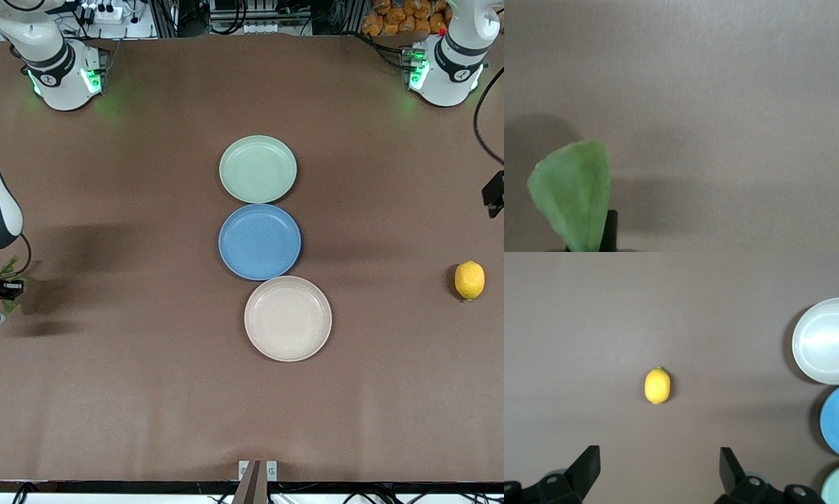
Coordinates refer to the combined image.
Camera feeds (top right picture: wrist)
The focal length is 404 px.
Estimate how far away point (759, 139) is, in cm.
17.5
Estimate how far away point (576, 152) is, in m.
0.14
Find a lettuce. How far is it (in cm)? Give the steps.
Pixel: (571, 199)
Edges: (551, 225), (610, 180)
Span in pixels = √((610 - 551)² + (225 - 180)²) = 74 px
True span ≈ 2.5 cm
Distance = focal length × true span / span in pixels = 404 × 2.5 / 74 = 13.6 cm
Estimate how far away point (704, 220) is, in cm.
18.1
